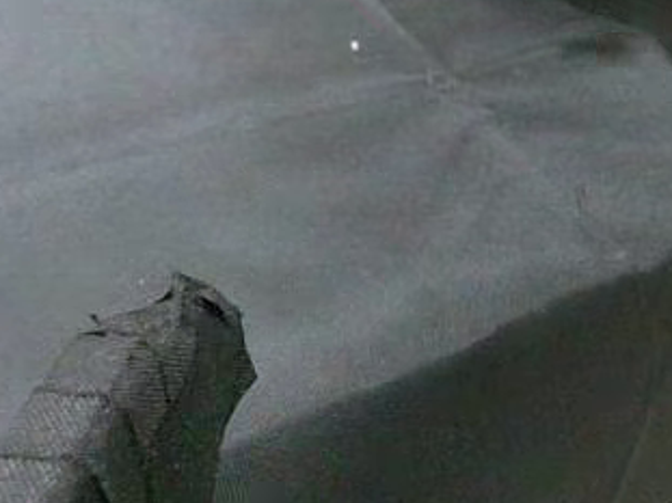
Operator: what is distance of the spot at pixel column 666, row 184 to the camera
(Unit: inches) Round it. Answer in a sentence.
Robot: From the lens, the spot at pixel column 666, row 184 is about 9 inches away.
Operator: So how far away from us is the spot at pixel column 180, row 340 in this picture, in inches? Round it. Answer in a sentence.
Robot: In camera coordinates, the spot at pixel column 180, row 340 has a depth of 4 inches.
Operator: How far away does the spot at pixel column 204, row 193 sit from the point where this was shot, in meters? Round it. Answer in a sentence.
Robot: Seen from the camera, the spot at pixel column 204, row 193 lies at a depth of 0.21 meters.
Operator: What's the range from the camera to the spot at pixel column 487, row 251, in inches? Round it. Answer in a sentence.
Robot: The estimated depth of the spot at pixel column 487, row 251 from the camera is 8 inches.
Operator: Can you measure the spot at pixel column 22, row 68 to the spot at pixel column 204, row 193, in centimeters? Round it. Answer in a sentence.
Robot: The vector from the spot at pixel column 22, row 68 to the spot at pixel column 204, row 193 has a length of 6 centimeters.
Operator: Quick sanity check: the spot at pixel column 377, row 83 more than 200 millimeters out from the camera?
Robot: yes
